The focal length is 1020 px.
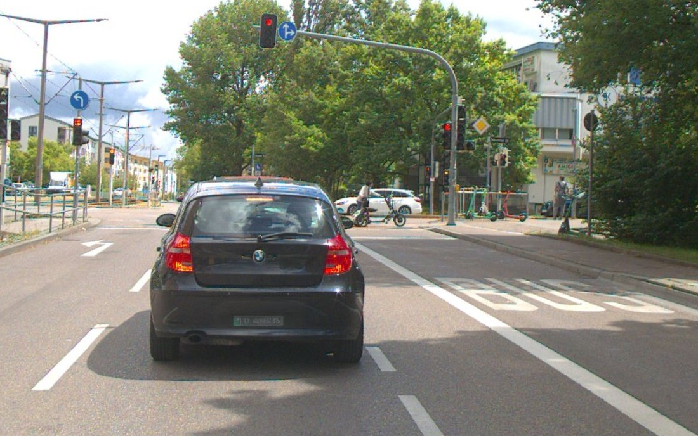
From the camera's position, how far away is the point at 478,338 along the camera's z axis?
9.82 meters

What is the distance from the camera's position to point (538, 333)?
10.3 meters

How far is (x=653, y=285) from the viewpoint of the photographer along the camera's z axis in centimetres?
1463

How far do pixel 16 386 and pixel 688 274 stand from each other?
11560 millimetres

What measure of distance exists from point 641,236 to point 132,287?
15.1 meters

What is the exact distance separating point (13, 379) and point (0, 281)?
6.81 meters

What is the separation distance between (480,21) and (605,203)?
40.9m

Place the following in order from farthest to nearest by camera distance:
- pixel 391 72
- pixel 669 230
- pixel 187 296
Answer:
pixel 391 72 > pixel 669 230 > pixel 187 296

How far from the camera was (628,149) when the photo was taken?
79.9 ft

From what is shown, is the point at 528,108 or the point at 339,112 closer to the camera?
the point at 528,108

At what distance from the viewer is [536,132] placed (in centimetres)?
6079

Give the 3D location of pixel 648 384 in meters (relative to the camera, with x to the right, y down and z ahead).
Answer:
(2.20, 1.17, 7.78)

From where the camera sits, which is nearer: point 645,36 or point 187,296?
point 187,296

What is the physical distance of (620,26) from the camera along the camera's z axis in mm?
17718

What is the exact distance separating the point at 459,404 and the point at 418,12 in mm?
58637

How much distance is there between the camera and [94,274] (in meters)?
15.0

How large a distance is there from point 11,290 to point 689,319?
316 inches

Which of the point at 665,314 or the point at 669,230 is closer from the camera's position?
the point at 665,314

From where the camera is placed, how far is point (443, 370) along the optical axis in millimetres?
8062

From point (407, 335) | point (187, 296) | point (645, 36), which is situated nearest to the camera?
point (187, 296)

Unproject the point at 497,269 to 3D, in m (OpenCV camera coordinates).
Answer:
(2.47, 0.82, 17.44)

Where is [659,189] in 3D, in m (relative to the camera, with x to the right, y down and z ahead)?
(6.97, -0.63, 23.58)

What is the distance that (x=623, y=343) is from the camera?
9.72 metres
